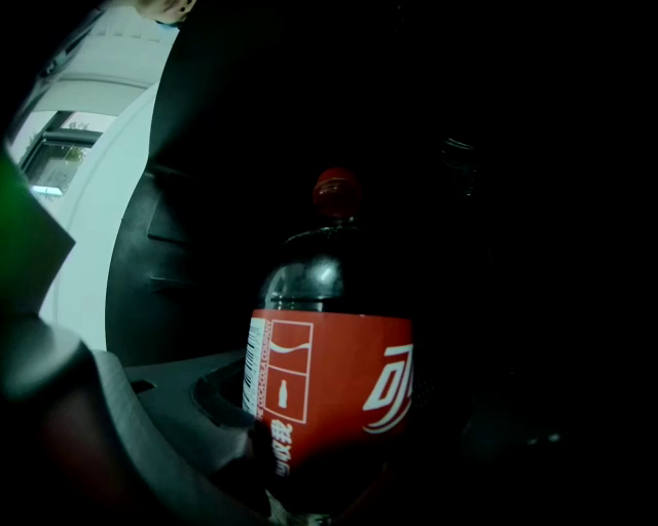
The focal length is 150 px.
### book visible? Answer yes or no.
No

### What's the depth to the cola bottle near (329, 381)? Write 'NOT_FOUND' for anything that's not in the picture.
The cola bottle near (329, 381) is at a depth of 0.048 meters.

